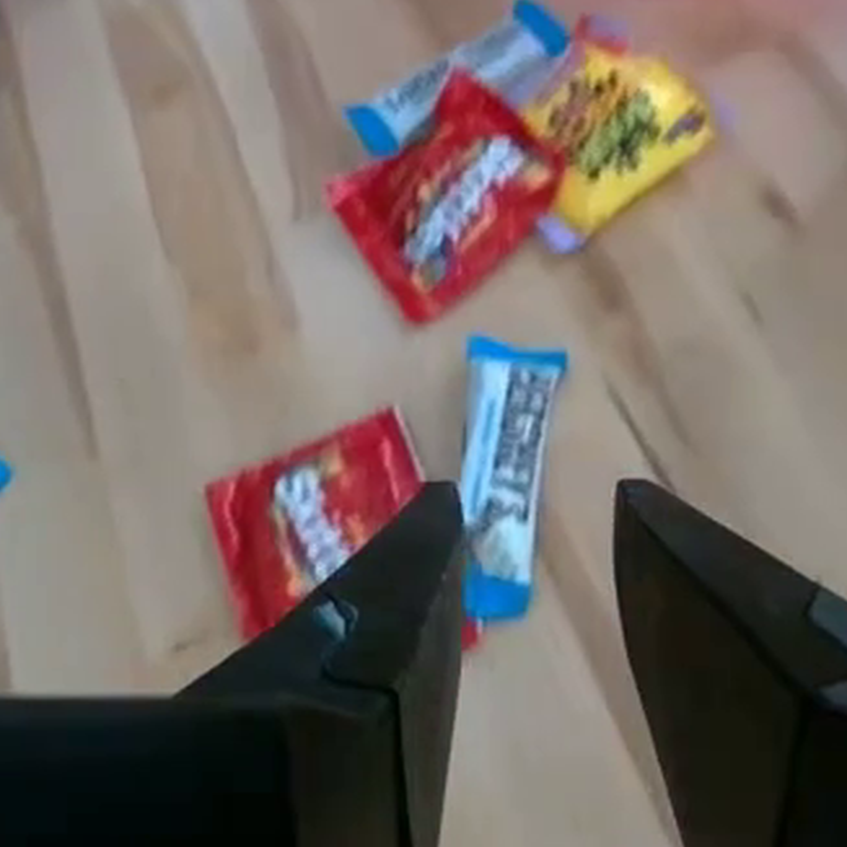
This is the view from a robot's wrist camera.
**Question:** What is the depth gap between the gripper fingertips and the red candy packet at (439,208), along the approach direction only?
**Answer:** Something like 211 millimeters.

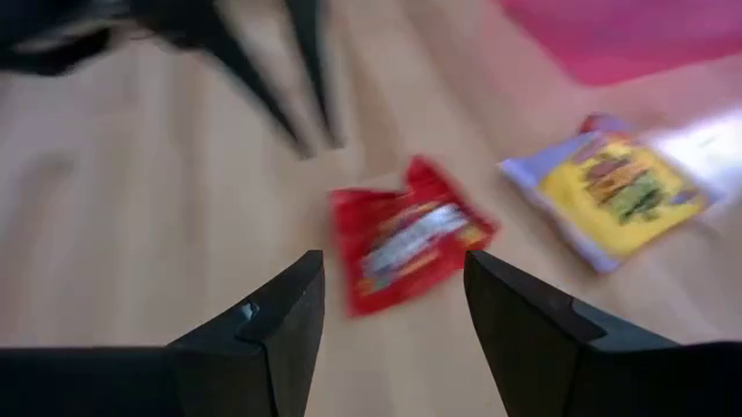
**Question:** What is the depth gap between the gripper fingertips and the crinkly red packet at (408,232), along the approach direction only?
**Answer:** Something like 84 millimeters.

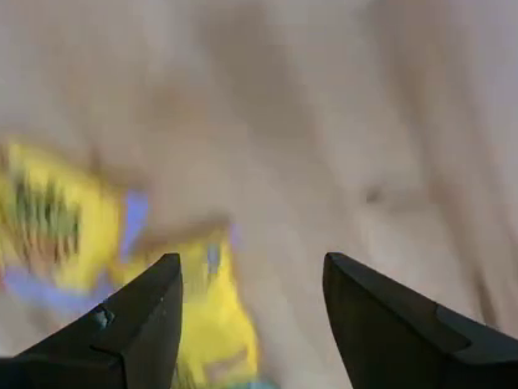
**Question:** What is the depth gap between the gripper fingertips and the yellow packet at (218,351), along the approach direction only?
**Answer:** Something like 58 millimeters.

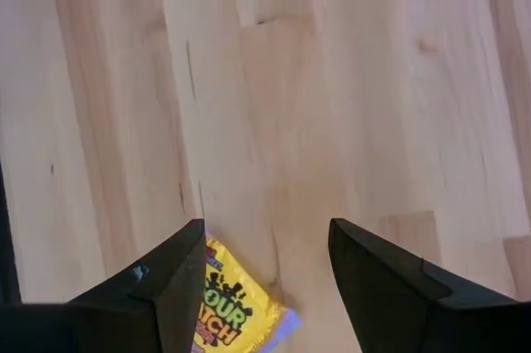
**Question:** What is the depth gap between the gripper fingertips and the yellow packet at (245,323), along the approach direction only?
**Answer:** Something like 49 millimeters.

